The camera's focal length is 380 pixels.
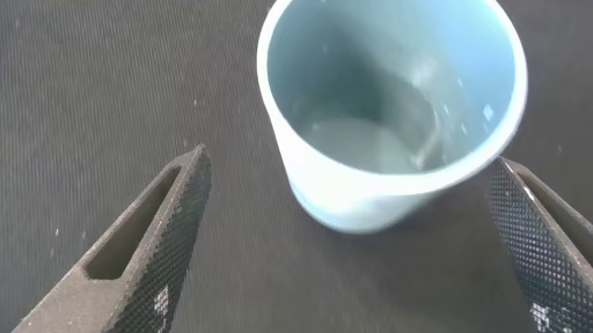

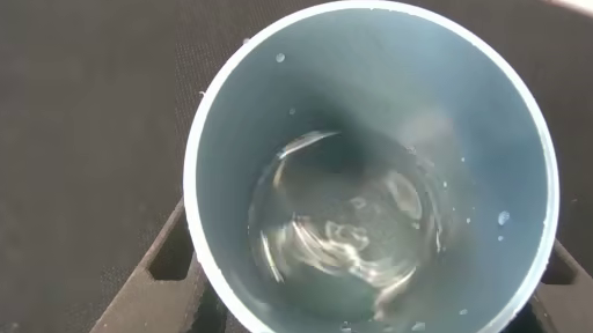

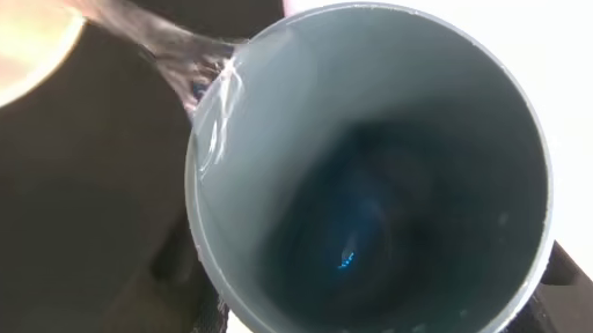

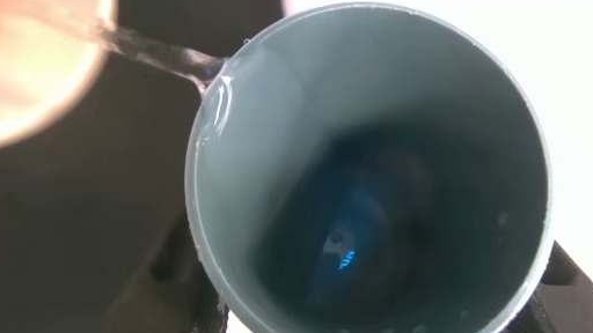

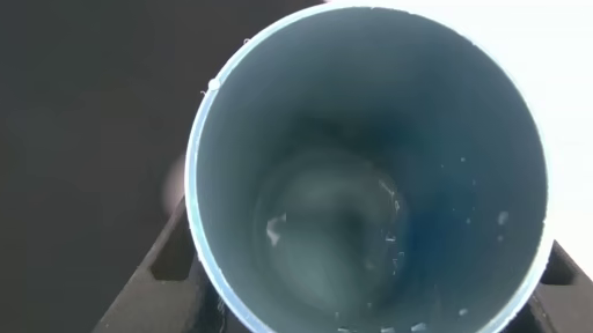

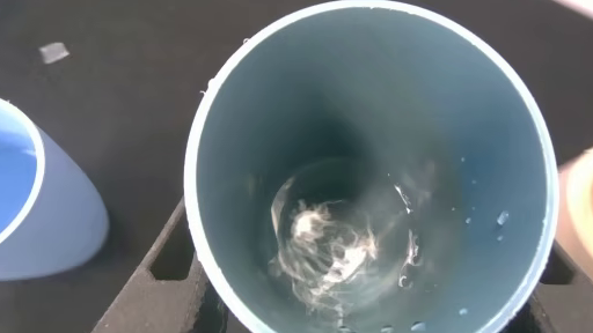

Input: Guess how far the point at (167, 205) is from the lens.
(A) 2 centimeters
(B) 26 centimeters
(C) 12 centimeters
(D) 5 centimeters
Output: B
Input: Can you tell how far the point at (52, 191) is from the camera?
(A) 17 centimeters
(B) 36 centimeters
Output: A
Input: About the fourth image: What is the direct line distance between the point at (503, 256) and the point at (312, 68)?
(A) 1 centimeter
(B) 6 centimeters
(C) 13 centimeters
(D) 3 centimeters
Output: B
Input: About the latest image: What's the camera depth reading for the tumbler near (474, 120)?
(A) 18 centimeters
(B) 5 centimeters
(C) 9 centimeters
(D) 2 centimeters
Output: C
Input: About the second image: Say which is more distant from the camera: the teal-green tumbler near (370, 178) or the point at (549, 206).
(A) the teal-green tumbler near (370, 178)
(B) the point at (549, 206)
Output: A
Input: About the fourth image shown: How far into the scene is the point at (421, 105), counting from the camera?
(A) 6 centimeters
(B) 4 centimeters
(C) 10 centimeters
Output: C
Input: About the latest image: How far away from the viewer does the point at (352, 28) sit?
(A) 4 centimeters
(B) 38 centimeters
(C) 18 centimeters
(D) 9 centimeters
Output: D
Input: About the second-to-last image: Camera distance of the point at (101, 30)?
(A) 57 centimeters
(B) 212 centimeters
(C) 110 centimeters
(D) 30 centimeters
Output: D
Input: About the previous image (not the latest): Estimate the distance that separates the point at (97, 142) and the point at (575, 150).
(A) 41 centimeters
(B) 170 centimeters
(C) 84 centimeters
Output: A
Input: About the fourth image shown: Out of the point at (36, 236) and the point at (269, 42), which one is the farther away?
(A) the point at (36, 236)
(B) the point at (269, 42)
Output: A
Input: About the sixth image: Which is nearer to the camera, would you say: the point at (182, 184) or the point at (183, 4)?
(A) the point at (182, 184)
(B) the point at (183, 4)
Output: A
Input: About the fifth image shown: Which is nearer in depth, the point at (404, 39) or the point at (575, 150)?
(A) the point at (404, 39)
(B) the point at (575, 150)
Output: A
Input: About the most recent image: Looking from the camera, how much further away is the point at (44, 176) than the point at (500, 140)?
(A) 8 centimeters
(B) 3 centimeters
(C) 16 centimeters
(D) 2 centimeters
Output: A
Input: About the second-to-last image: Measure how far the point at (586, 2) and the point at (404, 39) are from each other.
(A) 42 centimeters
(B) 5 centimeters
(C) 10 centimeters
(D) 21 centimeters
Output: A
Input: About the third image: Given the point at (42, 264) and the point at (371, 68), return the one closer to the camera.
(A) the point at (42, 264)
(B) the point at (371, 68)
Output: B
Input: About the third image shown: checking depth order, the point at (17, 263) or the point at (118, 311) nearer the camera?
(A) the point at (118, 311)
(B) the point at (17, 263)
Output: A
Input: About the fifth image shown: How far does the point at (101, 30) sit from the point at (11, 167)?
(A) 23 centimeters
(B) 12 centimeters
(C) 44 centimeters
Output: B
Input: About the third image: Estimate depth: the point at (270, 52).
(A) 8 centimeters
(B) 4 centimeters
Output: A
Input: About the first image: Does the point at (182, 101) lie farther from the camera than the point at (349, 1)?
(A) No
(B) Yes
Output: B
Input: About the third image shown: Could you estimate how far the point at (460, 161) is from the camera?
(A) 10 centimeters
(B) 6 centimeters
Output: A
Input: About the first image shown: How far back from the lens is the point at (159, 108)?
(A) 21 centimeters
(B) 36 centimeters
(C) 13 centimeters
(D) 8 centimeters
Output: A
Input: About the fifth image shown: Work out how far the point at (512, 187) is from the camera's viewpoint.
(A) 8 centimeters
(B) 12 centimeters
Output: A
